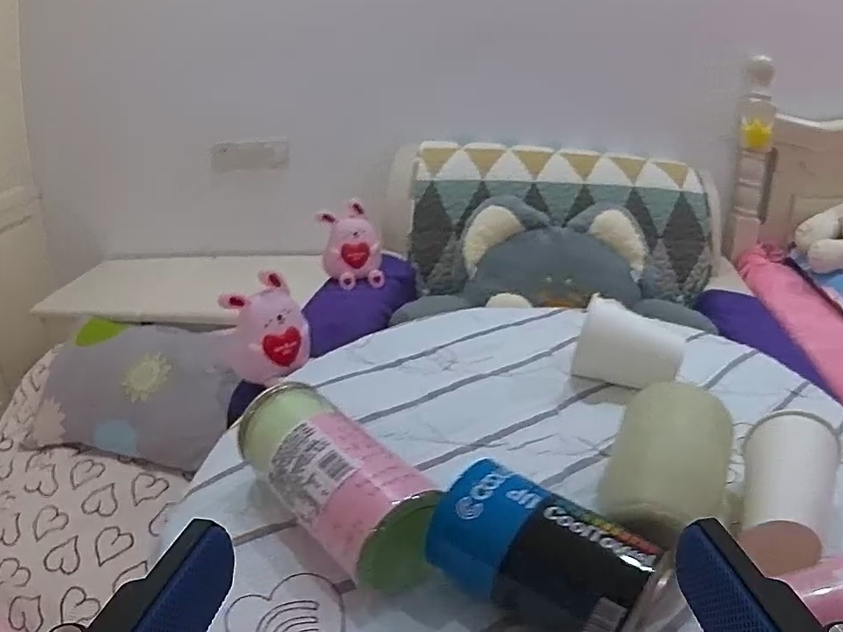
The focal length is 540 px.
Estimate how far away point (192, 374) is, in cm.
97.9
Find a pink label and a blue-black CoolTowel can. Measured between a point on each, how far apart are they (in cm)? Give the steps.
Pink label: pixel (339, 481), depth ≈ 25.7 cm
Blue-black CoolTowel can: pixel (523, 548), depth ≈ 23.0 cm
Gap in the image plane ≈ 9.1 cm
Depth gap = 25.7 − 23.0 = 2.7 cm
Straight-line distance = √(gap in the image plane² + depth gap²) = √(9.1² + 2.7²) = 9.5 cm
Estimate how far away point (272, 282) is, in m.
0.672
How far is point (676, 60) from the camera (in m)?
1.025
